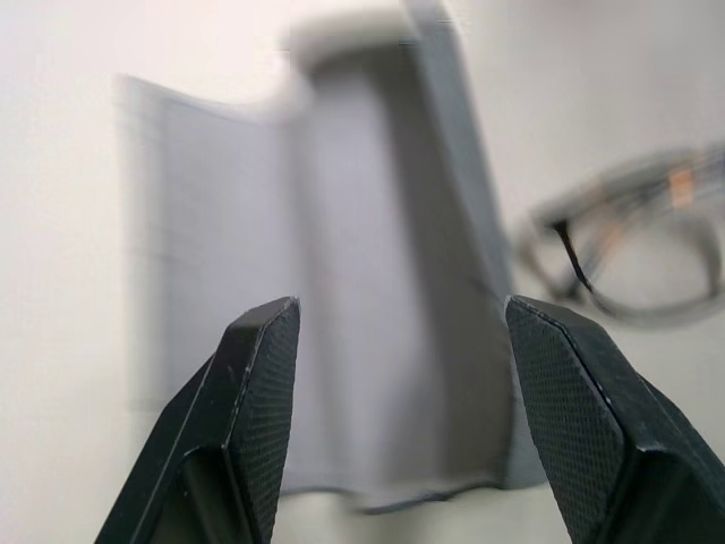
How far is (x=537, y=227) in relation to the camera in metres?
0.168

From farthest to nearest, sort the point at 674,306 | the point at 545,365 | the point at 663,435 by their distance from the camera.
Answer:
the point at 674,306 > the point at 545,365 > the point at 663,435

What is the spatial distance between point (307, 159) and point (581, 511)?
0.565 ft

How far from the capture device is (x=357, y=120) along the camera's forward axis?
0.200 m

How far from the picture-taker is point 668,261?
0.509 ft

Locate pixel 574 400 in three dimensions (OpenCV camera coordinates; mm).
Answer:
(33, 20, 71)

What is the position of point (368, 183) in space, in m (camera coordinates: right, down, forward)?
(0.002, -0.039, 0.193)

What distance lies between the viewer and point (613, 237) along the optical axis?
6.34 inches

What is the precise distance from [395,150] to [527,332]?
118 millimetres

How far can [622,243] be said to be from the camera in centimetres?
16.0

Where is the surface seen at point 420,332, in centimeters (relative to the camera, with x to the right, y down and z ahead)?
(2.1, 2.2, 16.9)

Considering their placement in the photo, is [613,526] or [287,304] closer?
[613,526]

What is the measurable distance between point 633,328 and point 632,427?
0.358 feet

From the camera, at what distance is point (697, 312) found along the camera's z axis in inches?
5.89

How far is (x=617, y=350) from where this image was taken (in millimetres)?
72

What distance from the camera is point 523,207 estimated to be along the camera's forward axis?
17.1cm

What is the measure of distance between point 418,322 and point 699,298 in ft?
0.313

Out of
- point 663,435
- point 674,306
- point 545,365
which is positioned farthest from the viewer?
point 674,306

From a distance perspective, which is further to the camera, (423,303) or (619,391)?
(423,303)

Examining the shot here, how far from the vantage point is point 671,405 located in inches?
2.51

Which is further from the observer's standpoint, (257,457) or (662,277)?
(662,277)

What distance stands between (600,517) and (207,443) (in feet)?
0.184
